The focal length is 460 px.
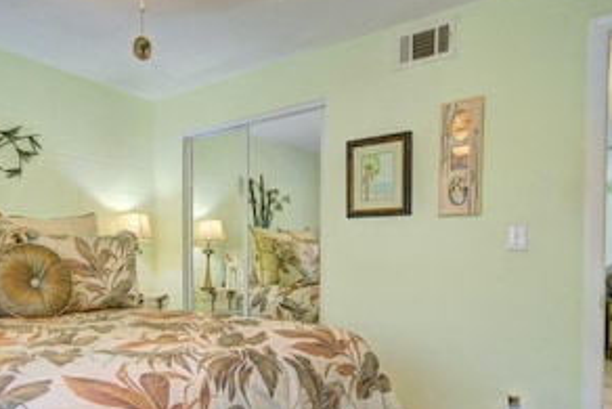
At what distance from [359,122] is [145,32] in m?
1.27

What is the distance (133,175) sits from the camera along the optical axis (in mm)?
3281

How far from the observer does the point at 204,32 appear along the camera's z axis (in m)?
2.54

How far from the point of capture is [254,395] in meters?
1.07

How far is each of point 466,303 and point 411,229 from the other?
446 millimetres

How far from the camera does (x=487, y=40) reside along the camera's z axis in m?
2.43

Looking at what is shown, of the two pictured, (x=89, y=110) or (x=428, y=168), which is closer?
(x=428, y=168)

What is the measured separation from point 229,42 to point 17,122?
1331mm

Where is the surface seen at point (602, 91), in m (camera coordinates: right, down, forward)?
(1.16, -0.44, 2.19)

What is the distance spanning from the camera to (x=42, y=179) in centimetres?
263

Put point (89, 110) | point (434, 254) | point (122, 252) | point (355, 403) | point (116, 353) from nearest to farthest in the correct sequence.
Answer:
point (116, 353)
point (355, 403)
point (122, 252)
point (434, 254)
point (89, 110)

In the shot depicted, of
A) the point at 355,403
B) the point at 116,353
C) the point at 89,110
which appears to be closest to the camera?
the point at 116,353

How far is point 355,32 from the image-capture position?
269cm

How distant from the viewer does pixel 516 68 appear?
2361 mm

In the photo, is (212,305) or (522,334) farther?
(212,305)

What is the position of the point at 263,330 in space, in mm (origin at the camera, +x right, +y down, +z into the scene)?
(-158, 411, 1441)

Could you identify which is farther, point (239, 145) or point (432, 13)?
point (239, 145)

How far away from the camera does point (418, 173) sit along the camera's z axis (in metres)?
2.54

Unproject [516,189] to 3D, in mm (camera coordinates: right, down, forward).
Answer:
(902, -42, 2314)

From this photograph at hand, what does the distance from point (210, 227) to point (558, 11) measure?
2.25 meters

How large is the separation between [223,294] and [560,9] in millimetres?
2392

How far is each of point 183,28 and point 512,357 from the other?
2288mm

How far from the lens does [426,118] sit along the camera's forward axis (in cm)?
254
